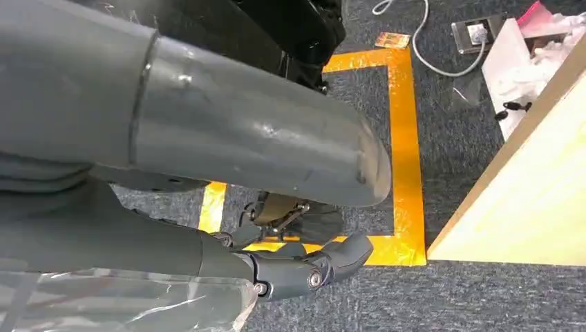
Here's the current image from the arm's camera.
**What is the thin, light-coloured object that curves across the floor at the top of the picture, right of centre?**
It is a white cable.

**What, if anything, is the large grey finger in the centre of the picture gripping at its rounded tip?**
The rounded tip of the large grey finger does not appear to be gripping anything.

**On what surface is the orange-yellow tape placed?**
The tape is on the dark carpeted floor.

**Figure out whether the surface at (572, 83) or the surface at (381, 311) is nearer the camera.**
the surface at (572, 83)

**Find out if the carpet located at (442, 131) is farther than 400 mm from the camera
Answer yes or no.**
yes

